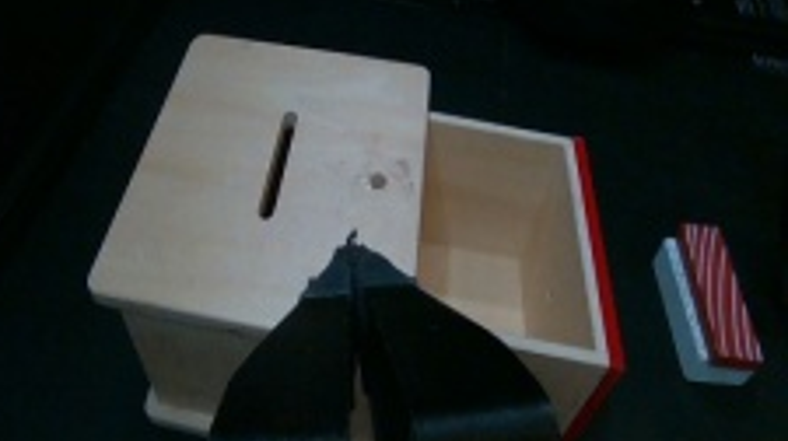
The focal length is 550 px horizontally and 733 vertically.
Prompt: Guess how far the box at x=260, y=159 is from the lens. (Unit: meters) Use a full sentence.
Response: In this image, the depth of the box at x=260, y=159 is roughly 0.300m.

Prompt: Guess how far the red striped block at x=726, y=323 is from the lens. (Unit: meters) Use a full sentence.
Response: In this image, the depth of the red striped block at x=726, y=323 is roughly 0.340m.

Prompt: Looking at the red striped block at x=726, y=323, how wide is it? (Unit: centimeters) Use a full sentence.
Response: In reality, the red striped block at x=726, y=323 is 2.6cm wide.

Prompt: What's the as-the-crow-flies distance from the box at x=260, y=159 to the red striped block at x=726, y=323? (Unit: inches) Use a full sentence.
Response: In the real scene, the box at x=260, y=159 and the red striped block at x=726, y=323 are separated by 11.7in, point to point.

